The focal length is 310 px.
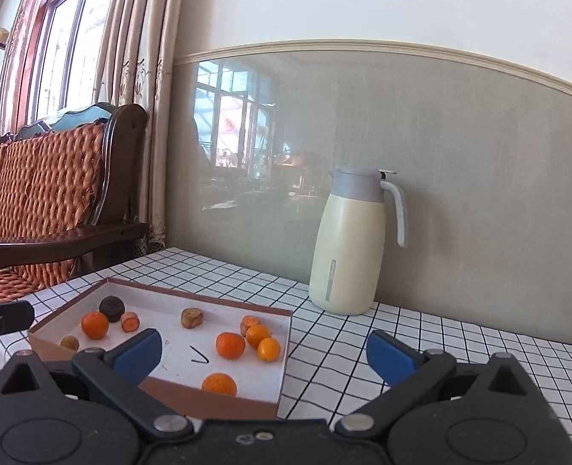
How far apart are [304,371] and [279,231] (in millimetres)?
408

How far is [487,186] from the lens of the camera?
55.3cm

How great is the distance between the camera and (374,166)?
0.649m

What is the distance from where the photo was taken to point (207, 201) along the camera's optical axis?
835 mm

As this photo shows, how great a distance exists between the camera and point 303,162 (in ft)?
2.340

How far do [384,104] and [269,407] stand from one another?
1.983 feet

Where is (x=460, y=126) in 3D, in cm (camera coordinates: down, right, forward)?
(-22.4, 36.1, 55.8)

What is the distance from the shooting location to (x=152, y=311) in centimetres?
48.8

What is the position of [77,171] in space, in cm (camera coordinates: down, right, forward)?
(-18.7, -58.8, 75.4)

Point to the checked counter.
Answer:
(400,343)

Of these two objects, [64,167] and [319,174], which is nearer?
[319,174]

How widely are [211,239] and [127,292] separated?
371 mm

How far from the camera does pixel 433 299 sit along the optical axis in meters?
0.630

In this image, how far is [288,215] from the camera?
2.450 feet

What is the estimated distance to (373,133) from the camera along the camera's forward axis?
63.8 centimetres

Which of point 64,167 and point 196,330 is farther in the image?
point 64,167

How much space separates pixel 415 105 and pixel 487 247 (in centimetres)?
32.9

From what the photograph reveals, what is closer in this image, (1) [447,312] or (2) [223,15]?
(1) [447,312]
